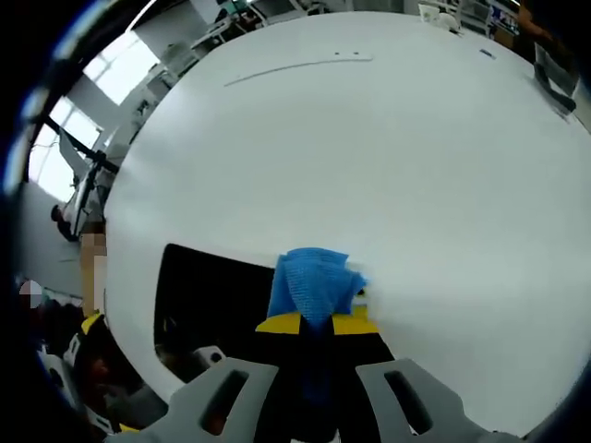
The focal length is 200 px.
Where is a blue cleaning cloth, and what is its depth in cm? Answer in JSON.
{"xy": [315, 285], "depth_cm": 10.3}
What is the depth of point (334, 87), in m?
0.205
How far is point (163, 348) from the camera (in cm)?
15.1
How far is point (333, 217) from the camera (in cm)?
15.1
